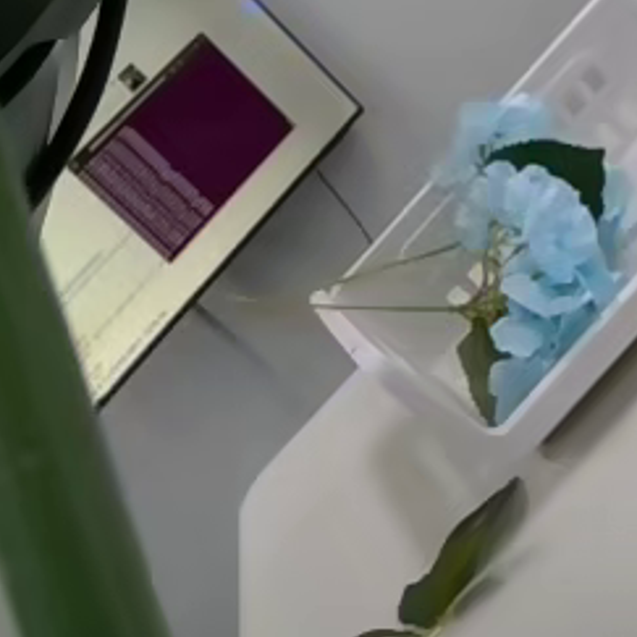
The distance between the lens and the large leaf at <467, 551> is 58.2 centimetres.
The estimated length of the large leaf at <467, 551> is 10.5 centimetres.
